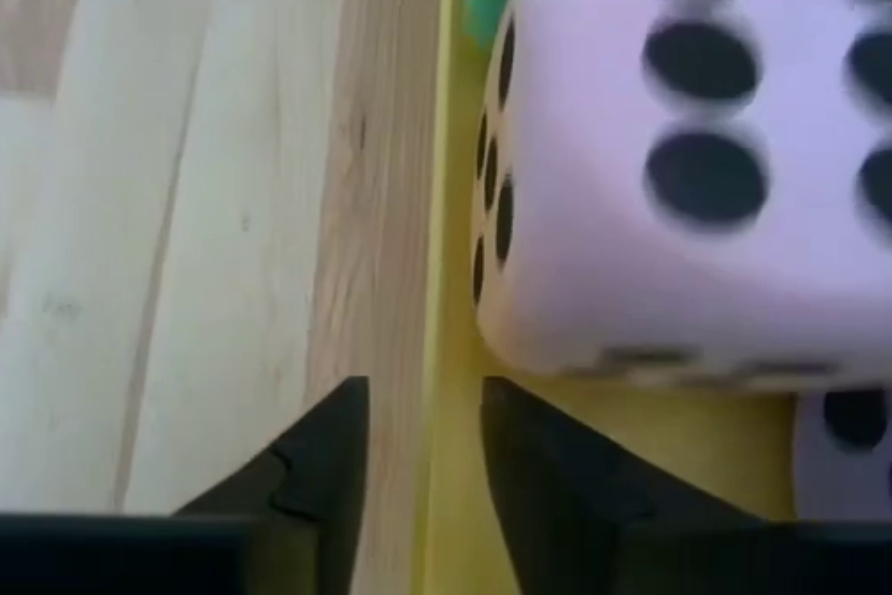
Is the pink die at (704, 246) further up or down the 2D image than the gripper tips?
up
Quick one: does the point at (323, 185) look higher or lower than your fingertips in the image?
higher
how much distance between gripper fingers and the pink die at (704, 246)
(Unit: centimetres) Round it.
5
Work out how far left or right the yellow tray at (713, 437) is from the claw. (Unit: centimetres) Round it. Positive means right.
+8
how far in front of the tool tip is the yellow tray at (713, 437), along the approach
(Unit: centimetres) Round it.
3
